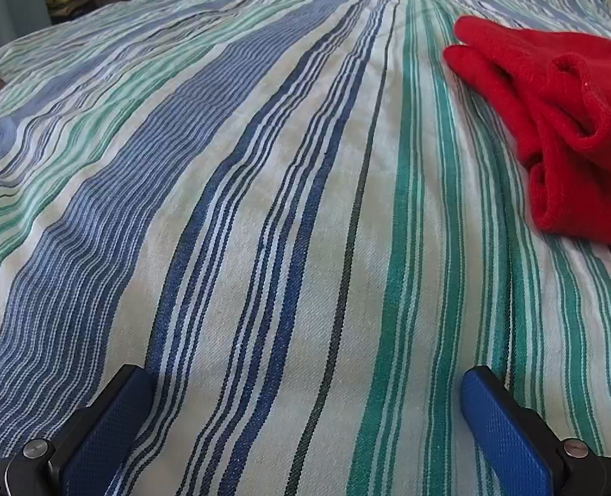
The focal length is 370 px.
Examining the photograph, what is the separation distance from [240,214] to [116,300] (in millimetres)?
52

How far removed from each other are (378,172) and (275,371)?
0.285 feet

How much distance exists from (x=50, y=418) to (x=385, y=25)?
1.283ft

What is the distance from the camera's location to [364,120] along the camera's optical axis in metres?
0.17

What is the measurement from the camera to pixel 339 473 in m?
0.07

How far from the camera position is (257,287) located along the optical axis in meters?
0.11

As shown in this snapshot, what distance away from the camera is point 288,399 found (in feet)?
0.28

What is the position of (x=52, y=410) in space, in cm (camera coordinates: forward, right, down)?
(8.1, -7.4, 4.7)

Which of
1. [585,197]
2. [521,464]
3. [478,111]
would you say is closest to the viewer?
[521,464]

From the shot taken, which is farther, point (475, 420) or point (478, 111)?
point (478, 111)

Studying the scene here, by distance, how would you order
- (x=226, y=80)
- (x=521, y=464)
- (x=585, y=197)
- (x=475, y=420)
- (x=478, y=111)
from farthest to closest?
(x=226, y=80)
(x=478, y=111)
(x=585, y=197)
(x=475, y=420)
(x=521, y=464)

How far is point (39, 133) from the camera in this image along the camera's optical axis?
8.16 inches

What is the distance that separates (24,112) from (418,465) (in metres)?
0.37

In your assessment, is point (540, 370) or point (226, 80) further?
point (226, 80)

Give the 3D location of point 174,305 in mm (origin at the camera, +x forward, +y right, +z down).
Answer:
(107, -40, 17)

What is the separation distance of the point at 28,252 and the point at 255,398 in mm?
116

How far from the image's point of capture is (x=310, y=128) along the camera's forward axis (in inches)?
6.50

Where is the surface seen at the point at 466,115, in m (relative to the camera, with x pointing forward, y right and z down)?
(0.176, 0.086, -0.072)

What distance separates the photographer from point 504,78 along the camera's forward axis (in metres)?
0.17

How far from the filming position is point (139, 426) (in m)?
0.08

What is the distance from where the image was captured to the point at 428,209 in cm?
12.6

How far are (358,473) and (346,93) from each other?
0.18 m

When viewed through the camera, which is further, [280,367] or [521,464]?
[280,367]
